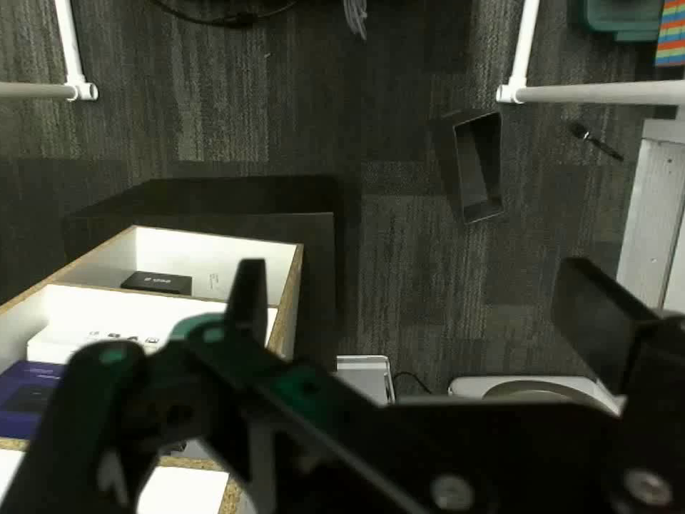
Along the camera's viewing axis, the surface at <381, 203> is 111.4 cm out.
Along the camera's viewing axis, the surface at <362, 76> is 101.8 cm out.
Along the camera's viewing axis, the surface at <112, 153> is 103.2 cm out.
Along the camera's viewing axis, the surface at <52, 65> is 95.6 cm out.
